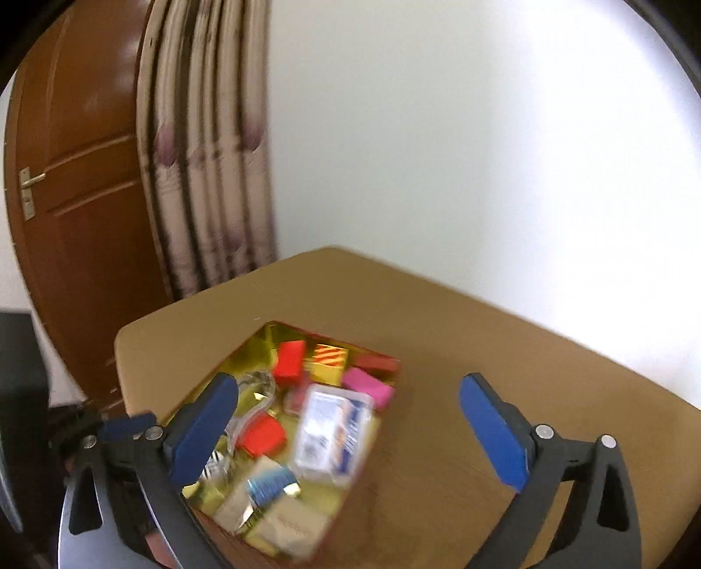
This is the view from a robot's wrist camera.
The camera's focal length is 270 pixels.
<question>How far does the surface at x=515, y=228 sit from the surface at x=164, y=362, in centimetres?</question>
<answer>65.0 cm</answer>
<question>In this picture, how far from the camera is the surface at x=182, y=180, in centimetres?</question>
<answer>72.1 cm</answer>
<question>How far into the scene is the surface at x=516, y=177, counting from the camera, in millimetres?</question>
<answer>400 mm</answer>
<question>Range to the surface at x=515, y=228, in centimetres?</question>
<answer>43.9 cm</answer>
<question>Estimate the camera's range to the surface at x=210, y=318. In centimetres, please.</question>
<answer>43.2 cm</answer>
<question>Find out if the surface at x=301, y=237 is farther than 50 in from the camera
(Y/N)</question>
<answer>N</answer>
